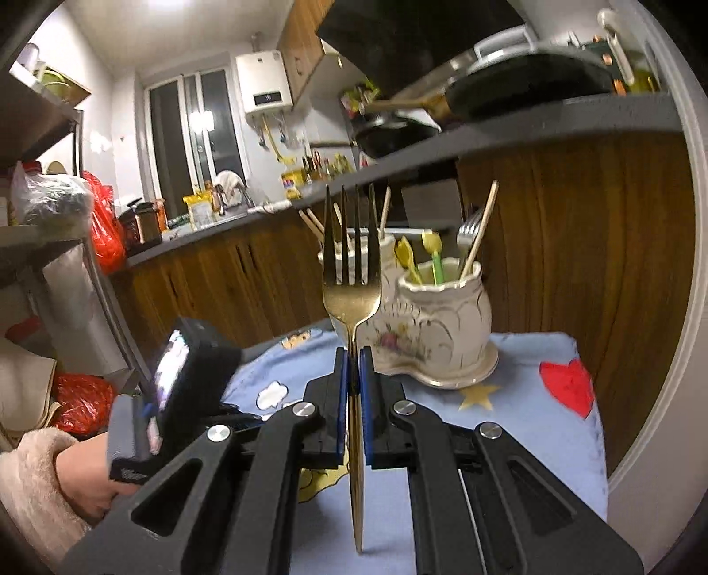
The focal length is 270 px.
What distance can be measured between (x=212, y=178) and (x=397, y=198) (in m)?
1.705

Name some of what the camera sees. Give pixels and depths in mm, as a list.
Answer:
- fork (352,301): 125 mm

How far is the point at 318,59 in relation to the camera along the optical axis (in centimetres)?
106.0

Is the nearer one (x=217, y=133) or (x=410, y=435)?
(x=410, y=435)

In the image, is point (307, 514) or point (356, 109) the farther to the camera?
point (356, 109)

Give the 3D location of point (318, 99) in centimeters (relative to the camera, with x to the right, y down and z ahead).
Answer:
(-22.5, -133.7, 155.9)

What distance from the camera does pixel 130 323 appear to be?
113.7 cm

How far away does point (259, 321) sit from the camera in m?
1.435

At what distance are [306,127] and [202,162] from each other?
834 millimetres

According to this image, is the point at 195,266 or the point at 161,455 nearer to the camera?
the point at 161,455

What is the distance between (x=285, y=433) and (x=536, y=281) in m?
0.456

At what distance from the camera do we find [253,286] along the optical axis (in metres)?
1.383

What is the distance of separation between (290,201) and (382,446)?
140.6 cm

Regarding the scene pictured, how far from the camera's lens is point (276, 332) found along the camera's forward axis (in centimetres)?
149.5

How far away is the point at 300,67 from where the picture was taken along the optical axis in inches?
49.96

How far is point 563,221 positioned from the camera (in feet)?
0.966

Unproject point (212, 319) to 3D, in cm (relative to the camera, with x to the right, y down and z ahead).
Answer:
(-74.3, 15.7, 132.5)

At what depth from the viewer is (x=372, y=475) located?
0.182 metres
